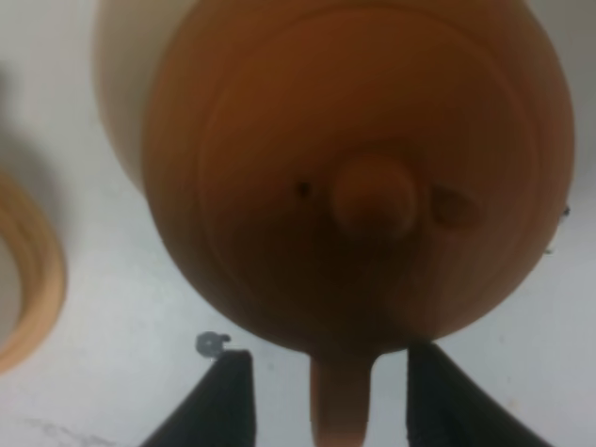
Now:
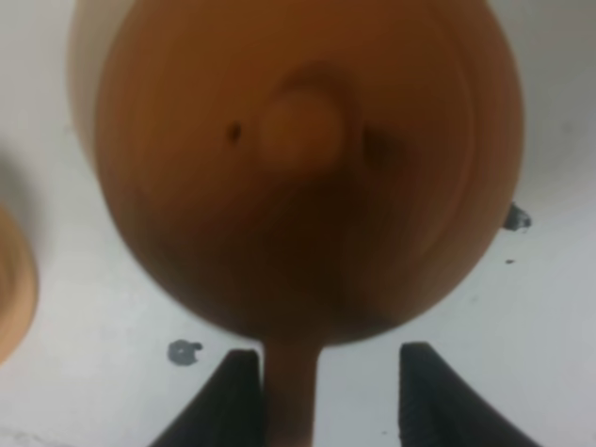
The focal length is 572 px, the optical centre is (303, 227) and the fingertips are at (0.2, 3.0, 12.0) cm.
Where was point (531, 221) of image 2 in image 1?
[569, 211]
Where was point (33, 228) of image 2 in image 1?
[61, 220]
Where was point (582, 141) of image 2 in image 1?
out of view
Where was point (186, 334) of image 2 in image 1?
[214, 327]
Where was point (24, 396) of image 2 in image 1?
[52, 388]
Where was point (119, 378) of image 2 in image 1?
[146, 371]
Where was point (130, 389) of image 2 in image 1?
[157, 381]
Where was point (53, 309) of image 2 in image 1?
[81, 301]
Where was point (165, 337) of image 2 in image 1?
[193, 329]
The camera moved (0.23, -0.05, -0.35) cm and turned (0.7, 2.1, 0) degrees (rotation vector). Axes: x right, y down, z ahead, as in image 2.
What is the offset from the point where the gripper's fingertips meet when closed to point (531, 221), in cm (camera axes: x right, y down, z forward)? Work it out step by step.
Same point in image 1: (569, 211)
Lens distortion: small
Without the rotation = (569, 211) rotated by (-0.7, -2.1, 0) degrees = (544, 218)
Parallax in x = 544 - 531 = 13 px
Pixels from centre = 544 - 303 = 241 px
Depth = (focal length · move right - pixels from centre · move ahead) / parallax = (572 · 0.23 - 241 · (-0.35)) / 13 = (131.56 - (-84.35)) / 13 = 215.91 / 13 = 16.6 cm
Right of the camera = (x - centre x) · depth / focal length = (531 - 303) · 16.6 / 572 = 6.6 cm
Down from the camera = (y - centre y) · depth / focal length = (221 - 227) · 16.6 / 572 = -0.2 cm
Offset = (right, down, depth) - fingertips = (6.6, -0.2, 16.6) - (0.2, 3.0, 12.0) = (6.4, -3.2, 4.6) cm
If I closed now, would that point be between the fingertips? no
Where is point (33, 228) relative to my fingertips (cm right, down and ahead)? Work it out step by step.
Same point in image 1: (61, 220)
Lens distortion: small
Without the rotation = (61, 220) rotated by (-0.7, -2.1, 0) degrees = (36, 227)
Parallax in x = 36 - 33 = 3 px, too small to triangulate
Depth ≈ 16.9 cm
Right of the camera = (x - centre x) · depth / focal length = (33 - 303) · 16.9 / 572 = -8.0 cm
Down from the camera = (y - centre y) · depth / focal length = (228 - 227) · 16.9 / 572 = 0.0 cm
Offset = (right, down, depth) - fingertips = (-8.0, 0.0, 16.9) - (0.2, 3.0, 12.0) = (-8.2, -3.0, 4.9) cm
If I closed now, would that point be between the fingertips? no
